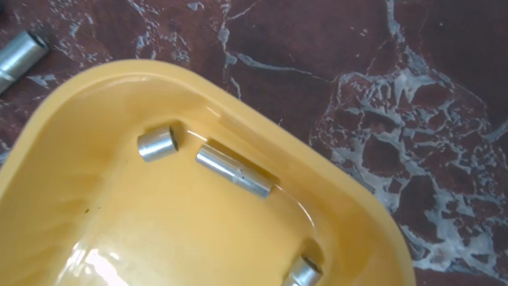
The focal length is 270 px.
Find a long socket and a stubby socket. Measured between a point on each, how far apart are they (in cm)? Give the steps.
Long socket: at (234, 172), depth: about 15.4 cm
Stubby socket: at (156, 144), depth: about 15.1 cm
Offset across the image: about 4.6 cm
Depth offset = 15.4 - 15.1 = 0.3 cm
Distance = sqrt(offset across the image^2 + depth offset^2) = sqrt(4.6^2 + 0.3^2) = 4.6 cm
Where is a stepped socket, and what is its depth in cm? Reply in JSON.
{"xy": [301, 277], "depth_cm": 15.1}
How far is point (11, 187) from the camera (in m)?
0.103
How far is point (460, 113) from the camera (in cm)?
16.4
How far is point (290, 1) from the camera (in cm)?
16.3
